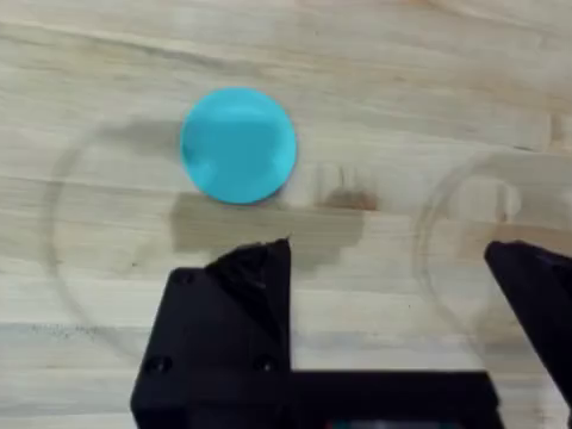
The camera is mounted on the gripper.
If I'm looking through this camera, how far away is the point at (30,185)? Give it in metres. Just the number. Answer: 0.407
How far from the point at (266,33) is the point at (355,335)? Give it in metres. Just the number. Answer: 0.336
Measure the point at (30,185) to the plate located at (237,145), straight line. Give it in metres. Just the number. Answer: 0.196
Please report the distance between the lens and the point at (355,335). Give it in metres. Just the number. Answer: 0.486
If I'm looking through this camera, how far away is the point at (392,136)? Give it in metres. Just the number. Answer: 0.475
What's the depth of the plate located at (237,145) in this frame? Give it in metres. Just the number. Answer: 0.437
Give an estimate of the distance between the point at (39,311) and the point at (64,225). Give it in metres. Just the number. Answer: 0.086
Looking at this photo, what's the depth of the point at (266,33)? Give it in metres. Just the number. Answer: 0.439
